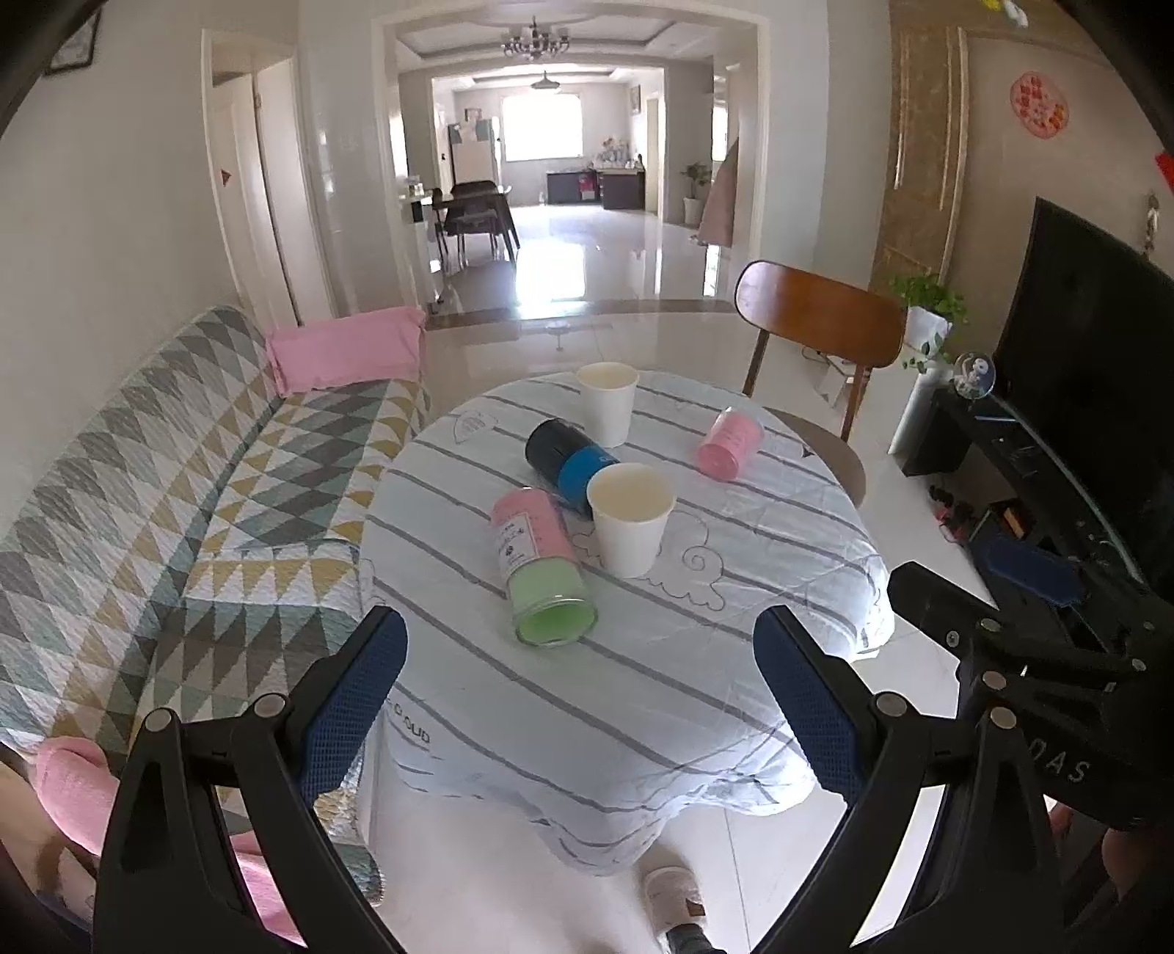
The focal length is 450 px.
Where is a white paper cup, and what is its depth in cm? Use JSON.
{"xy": [629, 498], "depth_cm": 36.6}
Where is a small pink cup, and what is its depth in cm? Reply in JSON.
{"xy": [731, 442], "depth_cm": 47.3}
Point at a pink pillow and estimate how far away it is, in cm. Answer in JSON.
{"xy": [373, 346], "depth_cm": 137.1}
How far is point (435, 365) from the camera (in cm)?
234.6
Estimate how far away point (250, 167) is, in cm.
155.9
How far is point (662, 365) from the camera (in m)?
2.26
